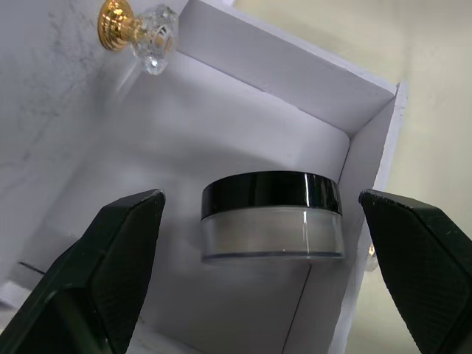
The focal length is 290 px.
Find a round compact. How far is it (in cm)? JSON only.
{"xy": [273, 214], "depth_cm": 9.5}
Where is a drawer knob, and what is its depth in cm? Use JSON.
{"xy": [151, 32], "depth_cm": 7.6}
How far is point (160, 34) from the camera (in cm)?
7.6
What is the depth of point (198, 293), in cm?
12.4
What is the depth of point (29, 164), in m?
0.075
